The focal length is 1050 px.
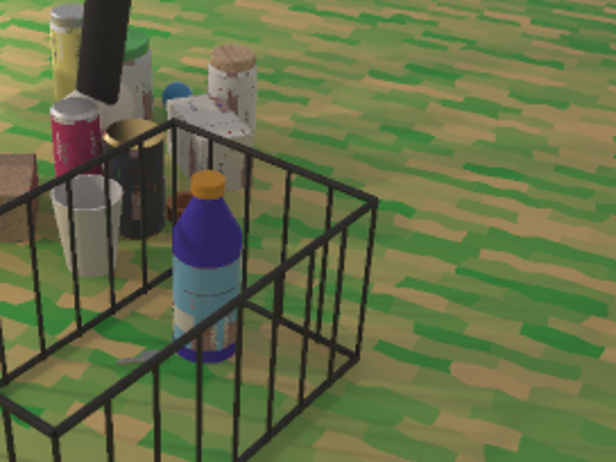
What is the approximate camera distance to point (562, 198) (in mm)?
1317

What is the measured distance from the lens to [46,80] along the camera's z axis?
1.52 meters

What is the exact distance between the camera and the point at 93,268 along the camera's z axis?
1.10 metres

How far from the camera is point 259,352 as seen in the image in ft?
3.35

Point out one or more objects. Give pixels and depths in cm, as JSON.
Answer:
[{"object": "box", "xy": [195, 148], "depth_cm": 125.3}, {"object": "cup", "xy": [89, 223], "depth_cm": 106.2}]

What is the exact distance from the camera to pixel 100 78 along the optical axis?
1187 mm

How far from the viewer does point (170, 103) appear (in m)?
1.31

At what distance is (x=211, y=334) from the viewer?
38.67 inches

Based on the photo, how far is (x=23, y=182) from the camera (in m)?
1.15
